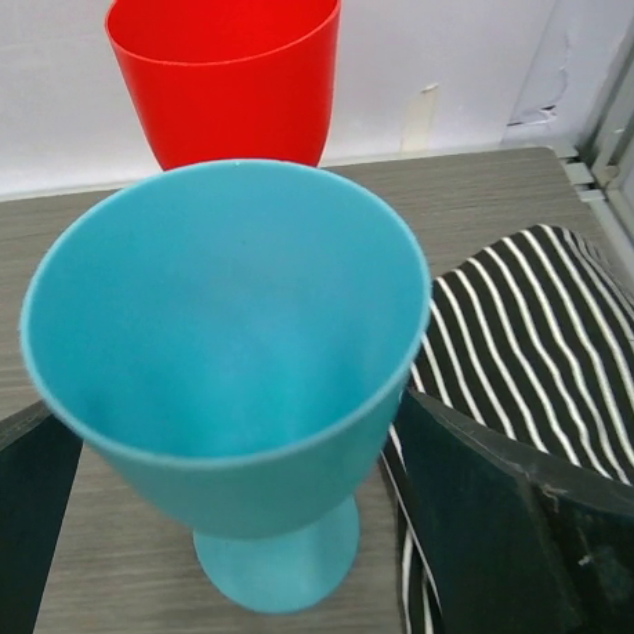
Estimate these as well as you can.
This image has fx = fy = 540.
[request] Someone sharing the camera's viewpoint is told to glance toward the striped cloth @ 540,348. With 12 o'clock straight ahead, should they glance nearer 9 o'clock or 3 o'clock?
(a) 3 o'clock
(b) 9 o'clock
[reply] a
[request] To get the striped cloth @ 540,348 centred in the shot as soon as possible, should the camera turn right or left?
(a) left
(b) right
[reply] b
